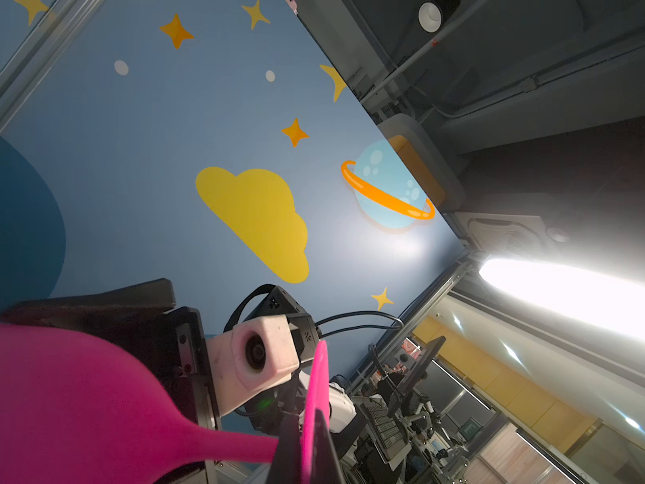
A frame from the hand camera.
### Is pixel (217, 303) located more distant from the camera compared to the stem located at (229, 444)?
yes

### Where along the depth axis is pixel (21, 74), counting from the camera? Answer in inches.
approximately 19.4 inches

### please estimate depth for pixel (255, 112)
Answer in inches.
approximately 25.1 inches

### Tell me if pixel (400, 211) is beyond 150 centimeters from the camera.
no

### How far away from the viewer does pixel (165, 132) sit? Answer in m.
approximately 0.591 meters

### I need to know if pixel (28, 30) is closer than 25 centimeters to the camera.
no

